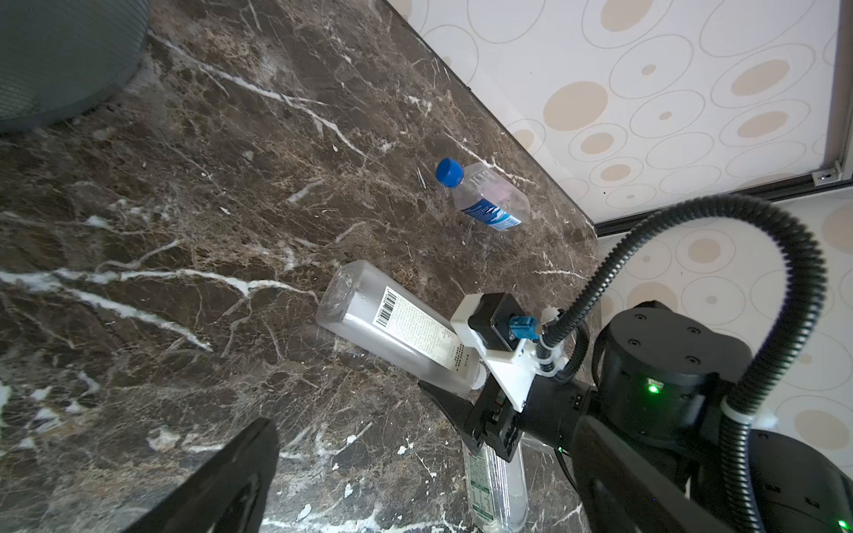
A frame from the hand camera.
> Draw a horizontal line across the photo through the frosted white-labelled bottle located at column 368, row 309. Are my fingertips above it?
no
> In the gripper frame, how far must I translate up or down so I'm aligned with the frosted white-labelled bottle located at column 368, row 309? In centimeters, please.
down by 4.3 centimetres
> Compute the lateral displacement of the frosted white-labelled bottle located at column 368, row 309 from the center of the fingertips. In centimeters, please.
left by 3.9 centimetres
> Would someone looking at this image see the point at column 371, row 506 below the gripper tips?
yes
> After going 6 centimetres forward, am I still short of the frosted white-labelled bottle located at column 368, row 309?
yes
